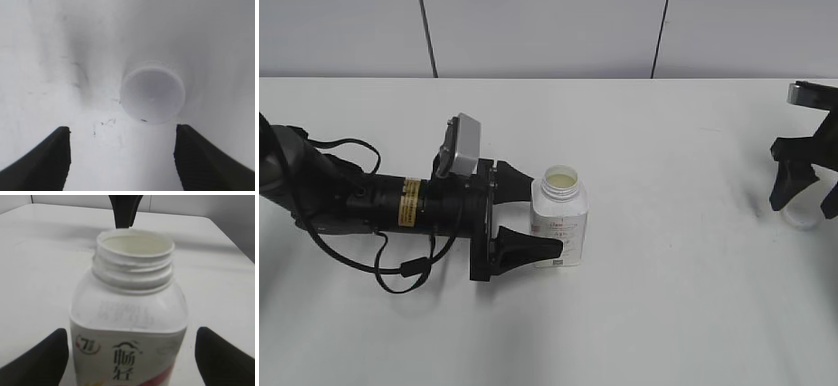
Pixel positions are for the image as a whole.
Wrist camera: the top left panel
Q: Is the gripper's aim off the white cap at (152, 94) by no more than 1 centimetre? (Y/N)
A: N.
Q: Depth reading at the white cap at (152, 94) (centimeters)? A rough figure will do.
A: 13
